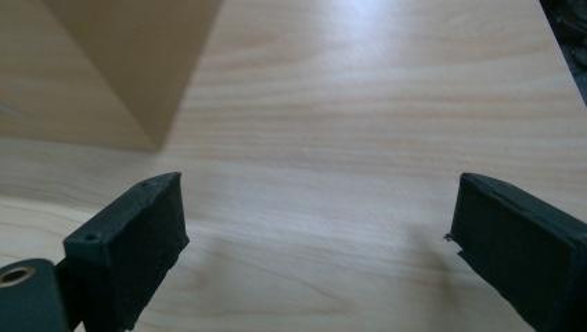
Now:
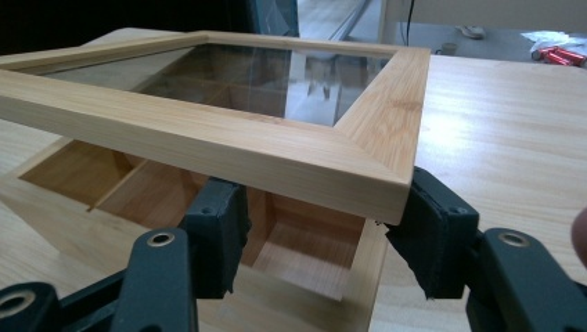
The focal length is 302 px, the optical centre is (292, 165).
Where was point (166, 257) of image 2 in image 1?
on the gripper
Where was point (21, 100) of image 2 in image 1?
out of view
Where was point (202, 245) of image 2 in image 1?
on the gripper
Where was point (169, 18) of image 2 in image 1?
out of view
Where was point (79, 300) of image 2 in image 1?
on the gripper
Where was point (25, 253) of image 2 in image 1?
out of view
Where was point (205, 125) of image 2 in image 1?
out of view
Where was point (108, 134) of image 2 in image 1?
out of view
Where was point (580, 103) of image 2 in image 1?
out of view
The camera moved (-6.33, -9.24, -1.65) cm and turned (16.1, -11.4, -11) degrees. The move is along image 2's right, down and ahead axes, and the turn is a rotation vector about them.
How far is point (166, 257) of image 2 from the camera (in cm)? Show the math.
Same point in image 1: it moves with the camera, so can't triangulate
Depth by eye ≈ 5.9 cm
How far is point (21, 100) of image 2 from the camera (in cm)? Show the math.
Same point in image 1: out of view, so can't triangulate
Depth by eye ≈ 11.0 cm
